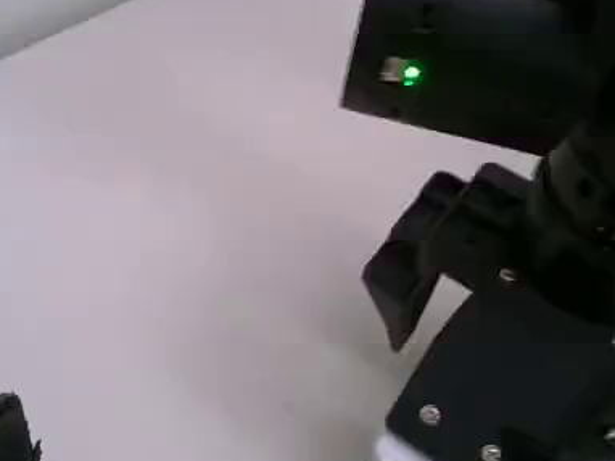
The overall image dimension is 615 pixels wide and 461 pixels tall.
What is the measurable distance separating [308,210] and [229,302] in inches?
3.22

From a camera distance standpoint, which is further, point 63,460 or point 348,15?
point 348,15

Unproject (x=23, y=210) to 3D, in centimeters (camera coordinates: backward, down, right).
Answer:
(-35.6, -1.2, -15.8)

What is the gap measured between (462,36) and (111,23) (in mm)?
413

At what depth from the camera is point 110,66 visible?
0.45 meters

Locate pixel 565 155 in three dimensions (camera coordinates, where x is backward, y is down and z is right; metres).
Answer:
(-0.184, -0.022, 0.078)

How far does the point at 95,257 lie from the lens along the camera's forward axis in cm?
34.1

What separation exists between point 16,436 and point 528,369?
0.14m

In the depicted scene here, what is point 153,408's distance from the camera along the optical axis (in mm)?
290

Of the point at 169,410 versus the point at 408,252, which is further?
the point at 169,410

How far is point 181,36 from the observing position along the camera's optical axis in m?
0.49

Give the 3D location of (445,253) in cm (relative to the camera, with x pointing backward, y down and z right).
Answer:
(-22.0, 0.8, 4.8)

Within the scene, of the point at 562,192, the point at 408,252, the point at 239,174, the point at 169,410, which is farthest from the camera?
the point at 239,174

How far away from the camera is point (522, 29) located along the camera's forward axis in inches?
5.55

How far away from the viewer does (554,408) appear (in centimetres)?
18.2

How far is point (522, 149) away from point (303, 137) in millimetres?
271

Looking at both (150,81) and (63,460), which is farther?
(150,81)

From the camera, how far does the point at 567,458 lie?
174mm

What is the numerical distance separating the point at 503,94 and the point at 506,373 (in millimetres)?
86

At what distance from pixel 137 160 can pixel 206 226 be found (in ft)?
0.23

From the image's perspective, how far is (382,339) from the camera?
33.0 cm

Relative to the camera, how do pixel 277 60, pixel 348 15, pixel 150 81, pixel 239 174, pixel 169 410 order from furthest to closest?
pixel 348 15
pixel 277 60
pixel 150 81
pixel 239 174
pixel 169 410

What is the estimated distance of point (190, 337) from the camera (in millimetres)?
317
